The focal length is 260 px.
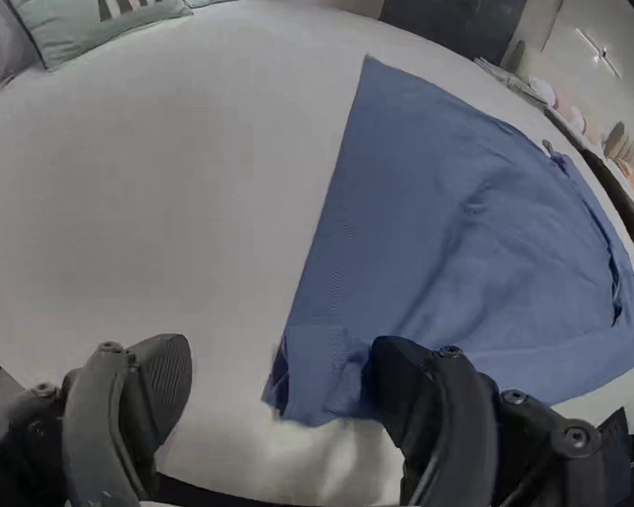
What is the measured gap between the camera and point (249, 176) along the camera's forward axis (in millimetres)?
163

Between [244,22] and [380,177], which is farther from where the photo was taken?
[244,22]

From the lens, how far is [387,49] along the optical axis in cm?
47.7

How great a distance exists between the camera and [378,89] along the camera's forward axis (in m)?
0.29

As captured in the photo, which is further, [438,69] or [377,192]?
[438,69]

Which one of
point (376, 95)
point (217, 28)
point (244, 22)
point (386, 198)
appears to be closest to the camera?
point (386, 198)

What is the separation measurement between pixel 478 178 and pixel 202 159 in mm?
256

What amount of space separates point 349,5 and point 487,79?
2066mm

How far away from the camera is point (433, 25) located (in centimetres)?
181.8

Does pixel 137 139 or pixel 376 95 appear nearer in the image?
pixel 137 139

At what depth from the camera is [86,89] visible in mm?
179

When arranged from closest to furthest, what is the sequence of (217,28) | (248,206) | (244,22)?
1. (248,206)
2. (217,28)
3. (244,22)

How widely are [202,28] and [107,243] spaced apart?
1.613 ft

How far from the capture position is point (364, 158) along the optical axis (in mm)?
202

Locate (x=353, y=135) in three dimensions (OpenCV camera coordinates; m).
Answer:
(0.035, -0.103, 0.216)

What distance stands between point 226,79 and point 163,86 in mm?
69

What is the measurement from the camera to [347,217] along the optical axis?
16.6 cm

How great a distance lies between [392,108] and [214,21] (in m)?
0.47

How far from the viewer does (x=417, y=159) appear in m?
0.22

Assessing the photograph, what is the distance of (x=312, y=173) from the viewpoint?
0.18 meters

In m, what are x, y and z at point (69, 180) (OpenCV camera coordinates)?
(-0.175, -0.048, 0.124)

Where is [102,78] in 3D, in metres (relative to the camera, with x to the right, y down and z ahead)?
(-0.258, -0.209, 0.195)

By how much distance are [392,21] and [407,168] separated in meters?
2.84
